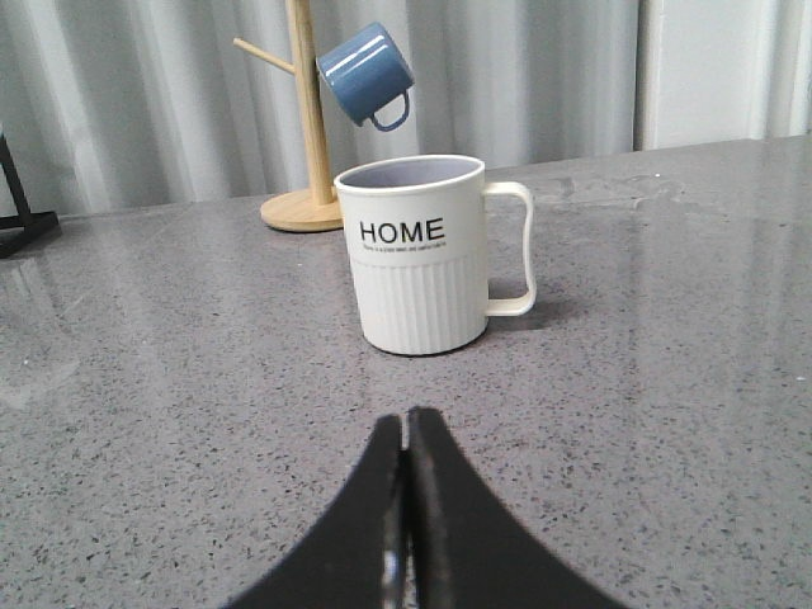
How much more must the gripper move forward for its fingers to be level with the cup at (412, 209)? 182mm
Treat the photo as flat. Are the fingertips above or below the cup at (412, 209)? below
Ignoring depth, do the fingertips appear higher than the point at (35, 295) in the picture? no
